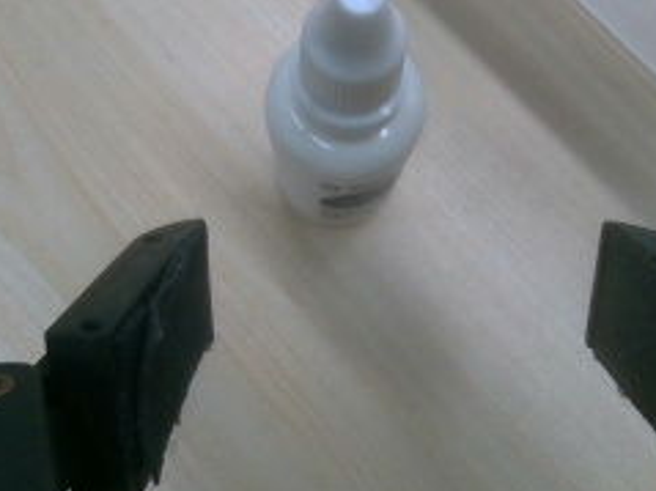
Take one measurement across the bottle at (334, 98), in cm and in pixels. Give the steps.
True span ≈ 2.9 cm
Edges: (267, 113), (420, 80)
Span in pixels = √((420 - 267)² + (113 - 80)²) = 157 px
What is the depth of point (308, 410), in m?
0.147
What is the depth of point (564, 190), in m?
0.162
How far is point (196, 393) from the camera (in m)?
0.146
